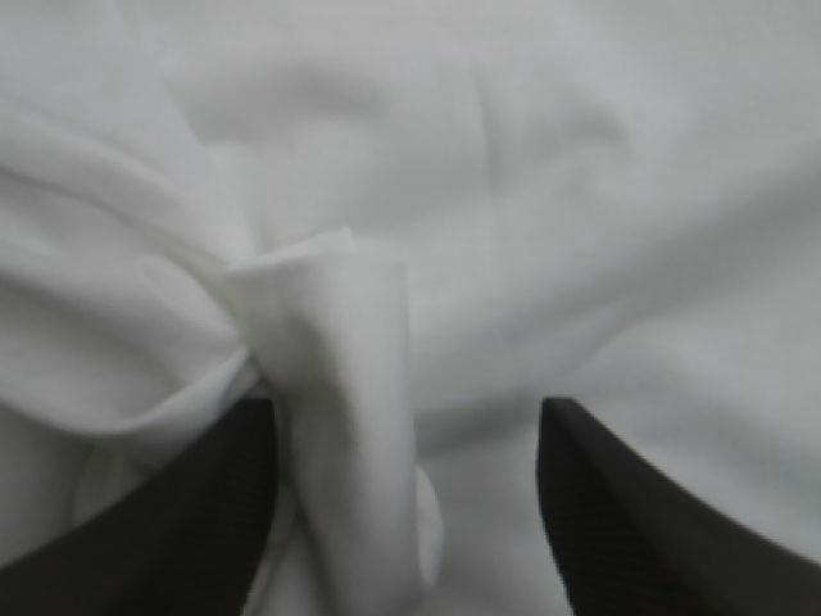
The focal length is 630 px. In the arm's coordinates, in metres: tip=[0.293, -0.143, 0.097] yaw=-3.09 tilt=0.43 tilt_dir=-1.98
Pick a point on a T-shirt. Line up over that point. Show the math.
T-shirt: at (335, 334)
Where the gripper would land: (398, 426)
Error right in the image ≈ -0.014 m
Error up in the image ≈ 0.021 m
Image right, in the arm's axes = (cos(yaw), sin(yaw)) = (cos(-3.09), sin(-3.09)) = (-0.999, -0.052)
Image up, in the arm's axes = (-sin(yaw), cos(yaw)) = (0.052, -0.999)
Move = error right * image right + error up * image up = -0.014 * (-0.999, -0.052) + 0.021 * (0.052, -0.999) = (0.015, -0.020) m
New position = tip + move = (0.293, -0.143) + (0.015, -0.020) = (0.308, -0.163) m
Length of the move = sqrt(0.015^2 + (-0.020)^2) = 0.025 m
Already lined up (within 0.02 m)? 0.025 >= 0.02, so no
